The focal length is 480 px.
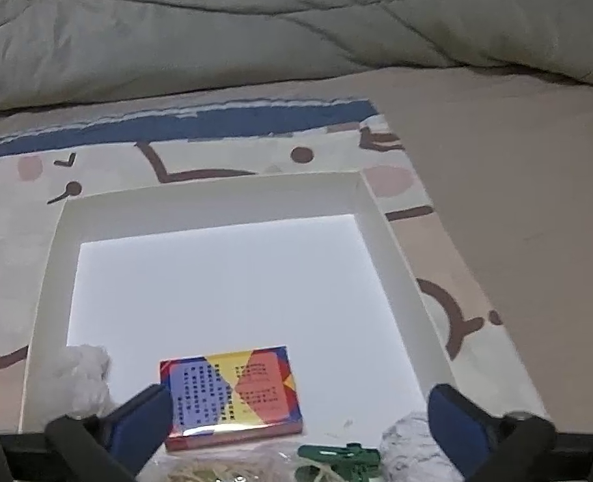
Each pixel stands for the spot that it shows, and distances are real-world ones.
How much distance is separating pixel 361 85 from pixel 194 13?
0.266 m

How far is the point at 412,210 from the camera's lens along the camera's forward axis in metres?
0.443

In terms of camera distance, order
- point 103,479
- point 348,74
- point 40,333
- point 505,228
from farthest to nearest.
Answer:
point 348,74 > point 505,228 > point 40,333 > point 103,479

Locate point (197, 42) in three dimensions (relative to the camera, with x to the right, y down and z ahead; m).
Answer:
(-0.140, -0.281, 0.637)

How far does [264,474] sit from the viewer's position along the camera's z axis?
0.265m

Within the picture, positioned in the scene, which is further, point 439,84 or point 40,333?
point 439,84

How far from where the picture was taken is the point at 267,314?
0.379 m

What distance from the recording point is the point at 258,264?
416 mm

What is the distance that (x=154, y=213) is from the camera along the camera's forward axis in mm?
426

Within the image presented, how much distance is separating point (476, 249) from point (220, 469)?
1.059ft

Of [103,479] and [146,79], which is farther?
[146,79]

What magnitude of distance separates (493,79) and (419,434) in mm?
668

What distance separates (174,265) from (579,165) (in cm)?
53.6

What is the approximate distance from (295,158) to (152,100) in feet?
0.842

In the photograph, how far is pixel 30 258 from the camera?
0.408m

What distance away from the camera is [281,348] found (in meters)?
0.333

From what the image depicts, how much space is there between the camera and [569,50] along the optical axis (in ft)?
2.368

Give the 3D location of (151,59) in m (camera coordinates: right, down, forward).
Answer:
(-0.202, -0.255, 0.625)

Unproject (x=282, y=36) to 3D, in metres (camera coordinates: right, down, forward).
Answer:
(-0.021, -0.298, 0.661)

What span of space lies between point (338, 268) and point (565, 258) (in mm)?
248

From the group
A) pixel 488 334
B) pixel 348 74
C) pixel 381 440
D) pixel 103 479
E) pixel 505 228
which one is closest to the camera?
pixel 103 479

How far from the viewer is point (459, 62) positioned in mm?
761

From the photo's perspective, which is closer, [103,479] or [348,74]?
[103,479]
